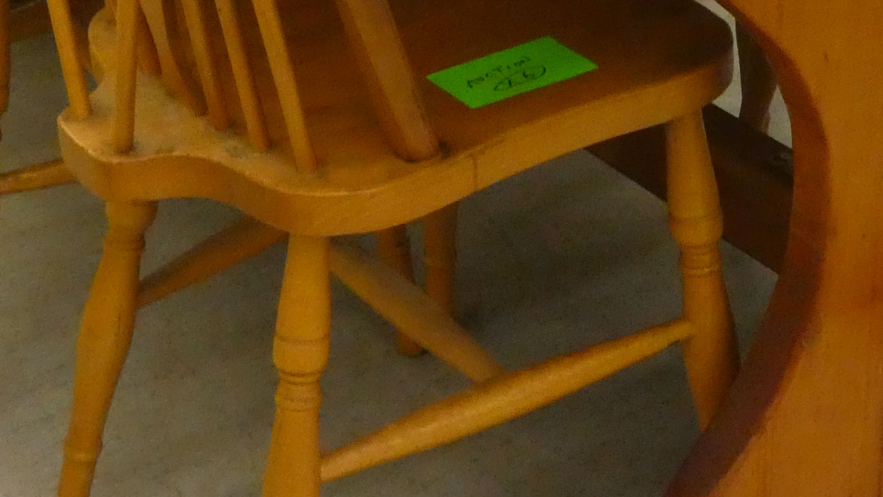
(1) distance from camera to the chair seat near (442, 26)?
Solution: Around 1.99 meters.
